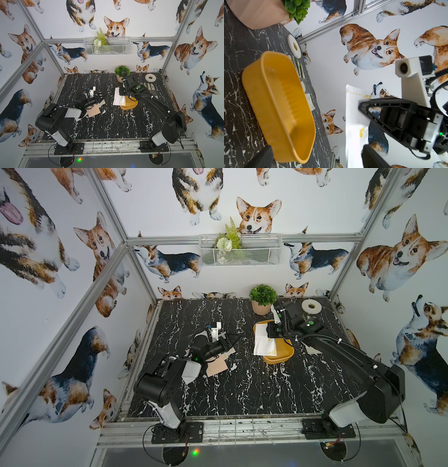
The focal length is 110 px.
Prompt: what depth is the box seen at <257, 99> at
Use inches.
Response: The box seen at <257, 99> sits 7.6 inches from the camera.

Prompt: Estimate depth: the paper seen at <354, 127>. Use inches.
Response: In camera coordinates, the paper seen at <354, 127> has a depth of 8.0 inches.

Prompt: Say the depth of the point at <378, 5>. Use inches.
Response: The estimated depth of the point at <378, 5> from the camera is 28.2 inches.

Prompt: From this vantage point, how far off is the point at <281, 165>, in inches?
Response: The picture puts the point at <281, 165> at a depth of 9.5 inches.

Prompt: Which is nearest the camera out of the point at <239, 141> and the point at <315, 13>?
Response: Depth-wise, of the point at <239, 141> and the point at <315, 13>, the nearer is the point at <239, 141>.

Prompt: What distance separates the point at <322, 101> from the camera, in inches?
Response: The depth of the point at <322, 101> is 29.1 inches.

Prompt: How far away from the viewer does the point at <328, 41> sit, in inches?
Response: The point at <328, 41> sits 29.7 inches from the camera.

